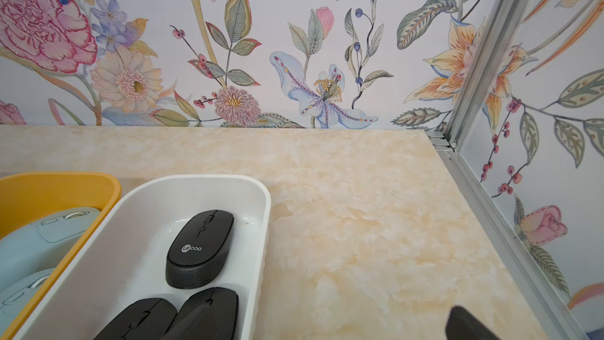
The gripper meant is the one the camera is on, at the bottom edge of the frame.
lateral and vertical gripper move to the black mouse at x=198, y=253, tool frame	145 mm left, 90 mm down
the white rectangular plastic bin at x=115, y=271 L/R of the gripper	Left
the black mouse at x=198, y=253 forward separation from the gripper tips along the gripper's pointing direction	139 mm
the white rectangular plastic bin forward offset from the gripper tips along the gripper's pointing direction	127 mm
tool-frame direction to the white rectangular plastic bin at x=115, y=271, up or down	Down
